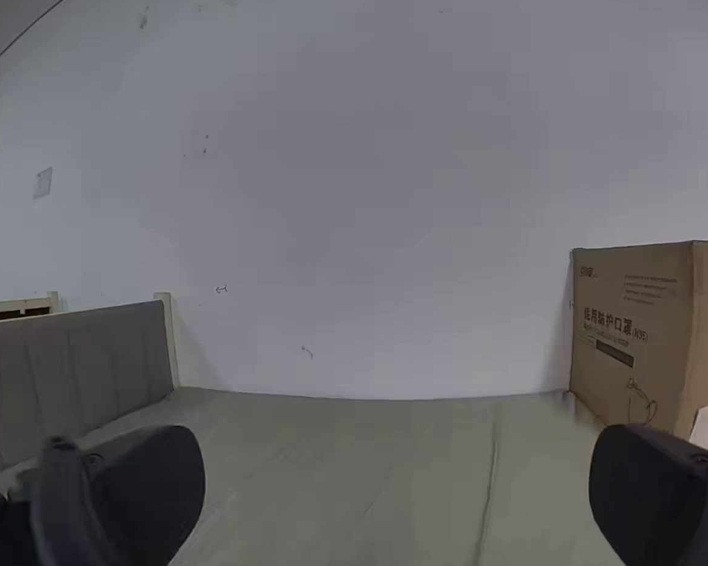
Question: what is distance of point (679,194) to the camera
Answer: Around 88.0 cm.

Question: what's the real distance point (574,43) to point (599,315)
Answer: The distance is about 104.8 cm.

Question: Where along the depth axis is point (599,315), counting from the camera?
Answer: 83.2 cm or so.

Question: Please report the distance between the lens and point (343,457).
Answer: That's 77.2 cm.

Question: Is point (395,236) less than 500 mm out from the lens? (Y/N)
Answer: N

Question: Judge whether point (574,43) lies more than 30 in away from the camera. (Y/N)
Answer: Y

